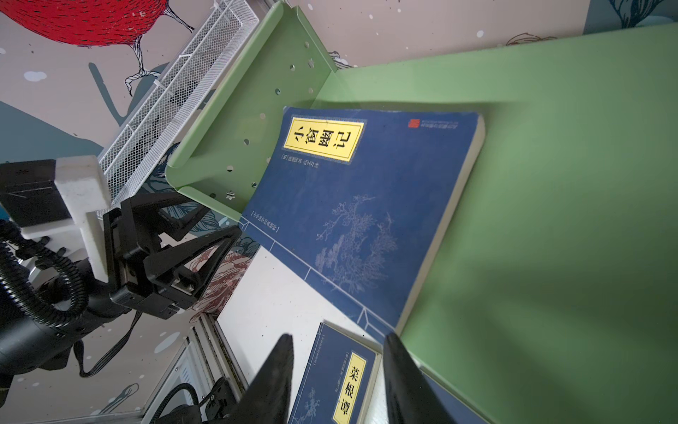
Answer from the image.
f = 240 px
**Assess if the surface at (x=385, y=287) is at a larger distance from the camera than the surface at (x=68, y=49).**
no

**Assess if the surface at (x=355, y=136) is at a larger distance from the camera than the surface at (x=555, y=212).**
yes

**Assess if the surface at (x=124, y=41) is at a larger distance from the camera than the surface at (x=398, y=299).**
yes

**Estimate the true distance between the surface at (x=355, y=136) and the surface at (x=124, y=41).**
~53.2 cm

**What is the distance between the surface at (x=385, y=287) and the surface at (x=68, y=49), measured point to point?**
~61.8 cm

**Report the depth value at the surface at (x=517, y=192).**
~12.3 cm

